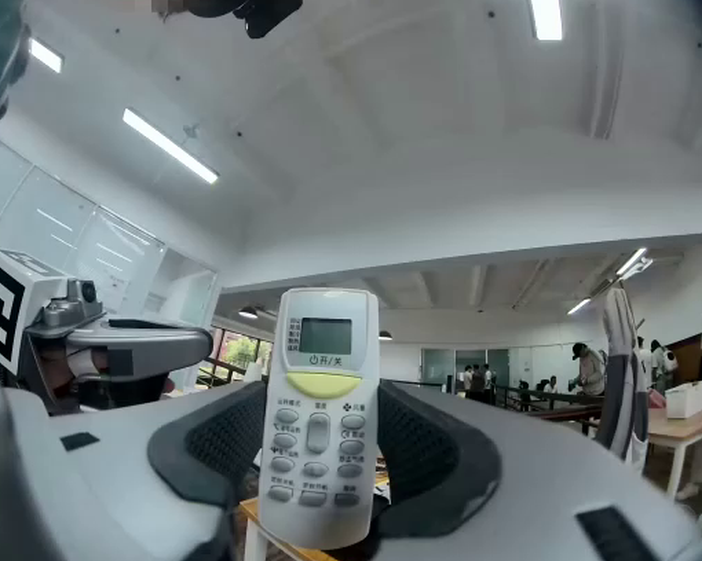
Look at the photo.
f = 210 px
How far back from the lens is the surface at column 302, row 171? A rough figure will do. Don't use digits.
two hundred seventy-six centimetres
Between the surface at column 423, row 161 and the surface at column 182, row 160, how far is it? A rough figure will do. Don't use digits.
two hundred fifty-seven centimetres
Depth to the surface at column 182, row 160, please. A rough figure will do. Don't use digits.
one hundred fifty-one centimetres
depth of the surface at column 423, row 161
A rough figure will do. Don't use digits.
two hundred fourteen centimetres
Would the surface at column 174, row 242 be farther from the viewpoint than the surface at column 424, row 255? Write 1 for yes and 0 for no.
1
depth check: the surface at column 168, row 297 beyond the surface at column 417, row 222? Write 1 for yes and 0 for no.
1
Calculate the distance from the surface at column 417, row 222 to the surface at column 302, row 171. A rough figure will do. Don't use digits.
one hundred eighty-nine centimetres
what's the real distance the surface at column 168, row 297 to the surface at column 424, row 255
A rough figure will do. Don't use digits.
three hundred forty-one centimetres
